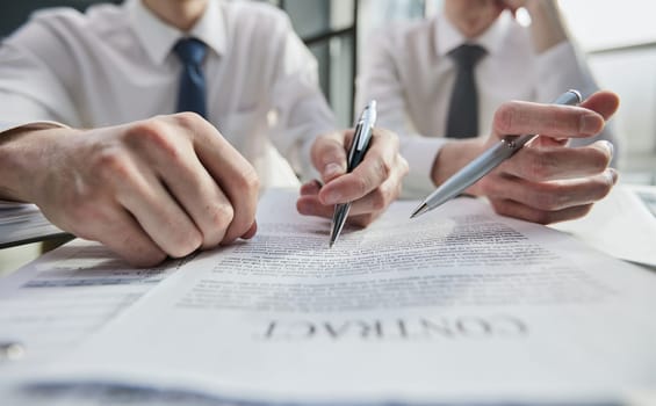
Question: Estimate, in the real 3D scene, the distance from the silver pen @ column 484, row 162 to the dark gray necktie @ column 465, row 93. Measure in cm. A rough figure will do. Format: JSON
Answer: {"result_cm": 44}

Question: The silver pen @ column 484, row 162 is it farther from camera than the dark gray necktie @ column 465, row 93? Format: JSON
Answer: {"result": false}

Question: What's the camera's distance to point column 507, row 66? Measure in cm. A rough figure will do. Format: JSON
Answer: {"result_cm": 81}

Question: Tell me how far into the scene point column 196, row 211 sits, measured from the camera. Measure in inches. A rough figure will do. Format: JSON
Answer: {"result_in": 12}

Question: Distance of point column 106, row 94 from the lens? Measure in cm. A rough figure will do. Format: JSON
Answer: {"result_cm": 74}

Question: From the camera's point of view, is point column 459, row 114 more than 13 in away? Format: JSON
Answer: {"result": true}

